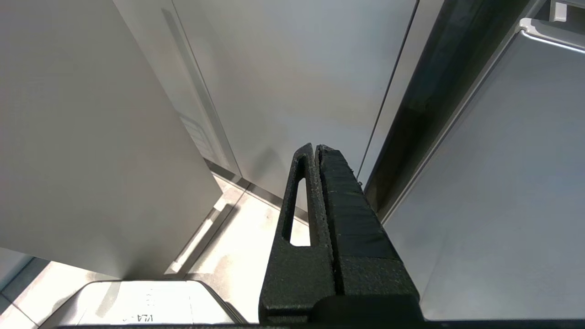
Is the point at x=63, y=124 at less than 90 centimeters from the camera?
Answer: yes
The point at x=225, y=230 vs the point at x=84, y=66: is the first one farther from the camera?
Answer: yes
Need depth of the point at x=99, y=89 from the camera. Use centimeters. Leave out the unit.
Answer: 41.6
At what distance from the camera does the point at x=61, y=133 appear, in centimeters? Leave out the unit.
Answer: 39.4
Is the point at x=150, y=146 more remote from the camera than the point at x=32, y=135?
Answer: yes
